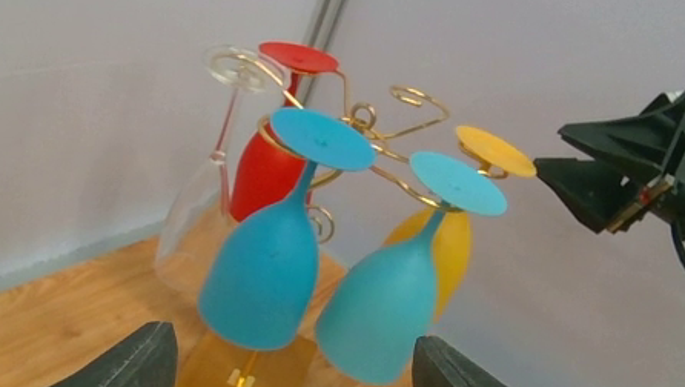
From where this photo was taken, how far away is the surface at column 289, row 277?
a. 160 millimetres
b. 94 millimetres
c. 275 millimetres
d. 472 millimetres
d
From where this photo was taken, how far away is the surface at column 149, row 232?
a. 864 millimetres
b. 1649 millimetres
a
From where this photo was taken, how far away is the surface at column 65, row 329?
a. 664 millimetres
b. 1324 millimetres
a
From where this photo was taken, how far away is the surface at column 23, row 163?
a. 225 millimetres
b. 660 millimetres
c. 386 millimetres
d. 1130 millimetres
b
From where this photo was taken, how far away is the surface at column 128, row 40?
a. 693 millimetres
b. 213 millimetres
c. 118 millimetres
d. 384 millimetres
a
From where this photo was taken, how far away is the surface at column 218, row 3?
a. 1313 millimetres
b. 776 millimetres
b
